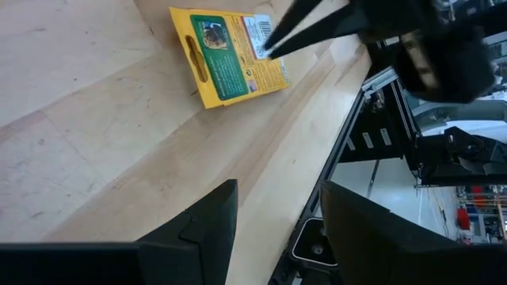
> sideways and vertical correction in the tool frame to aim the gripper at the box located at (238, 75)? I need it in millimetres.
24 left / 37 up
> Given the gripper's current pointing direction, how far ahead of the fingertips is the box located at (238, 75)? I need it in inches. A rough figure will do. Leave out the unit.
5
